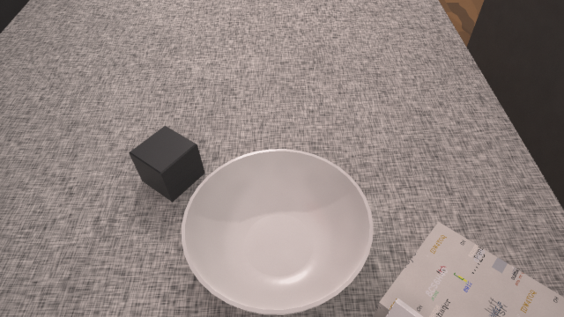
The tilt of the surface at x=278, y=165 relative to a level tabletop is 62 deg.
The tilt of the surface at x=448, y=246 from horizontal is 0 deg.
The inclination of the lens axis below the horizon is 48 deg.
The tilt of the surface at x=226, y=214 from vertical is 50 deg.
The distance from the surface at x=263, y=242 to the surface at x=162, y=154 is 13.3 cm.
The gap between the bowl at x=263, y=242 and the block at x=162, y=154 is 3.8 cm.
